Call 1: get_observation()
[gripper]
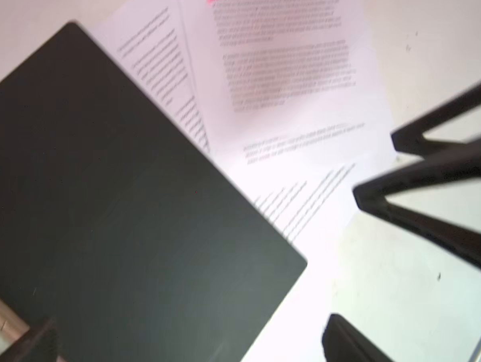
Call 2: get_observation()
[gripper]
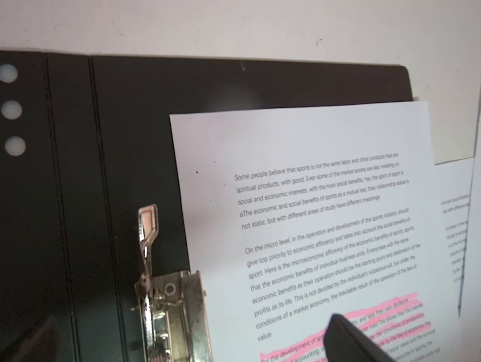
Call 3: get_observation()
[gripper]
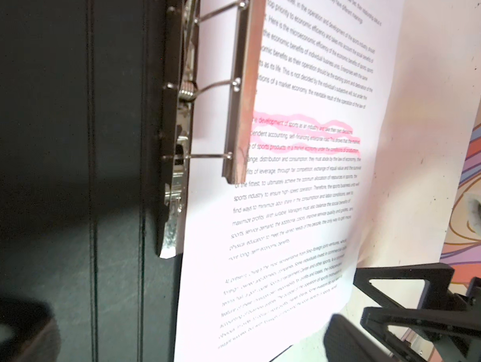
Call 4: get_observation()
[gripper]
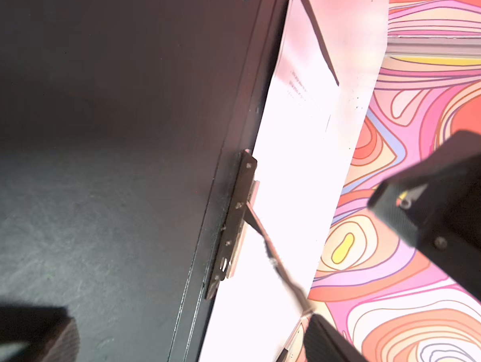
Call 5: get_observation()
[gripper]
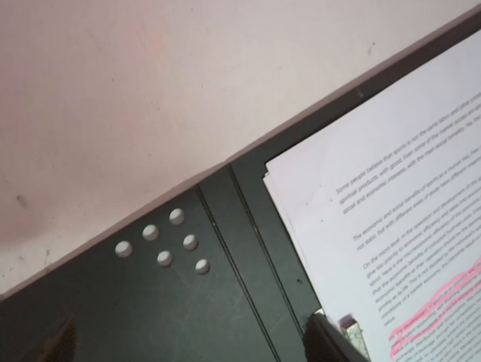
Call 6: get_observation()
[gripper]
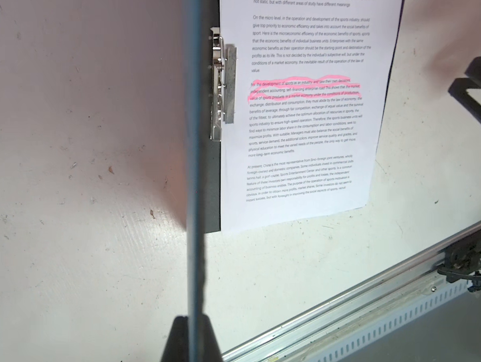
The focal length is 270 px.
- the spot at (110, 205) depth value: 26 centimeters
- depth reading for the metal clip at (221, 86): 28 centimeters
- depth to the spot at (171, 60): 25 centimeters
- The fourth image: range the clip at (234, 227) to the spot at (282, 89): 10 centimeters
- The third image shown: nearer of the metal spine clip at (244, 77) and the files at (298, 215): the metal spine clip
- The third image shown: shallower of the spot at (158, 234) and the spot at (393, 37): the spot at (158, 234)
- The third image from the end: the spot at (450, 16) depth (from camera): 66 centimeters
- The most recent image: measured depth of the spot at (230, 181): 31 centimeters
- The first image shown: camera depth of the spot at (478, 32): 40 centimeters
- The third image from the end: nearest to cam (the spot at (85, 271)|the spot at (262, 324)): the spot at (85, 271)
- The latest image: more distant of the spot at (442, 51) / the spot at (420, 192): the spot at (420, 192)
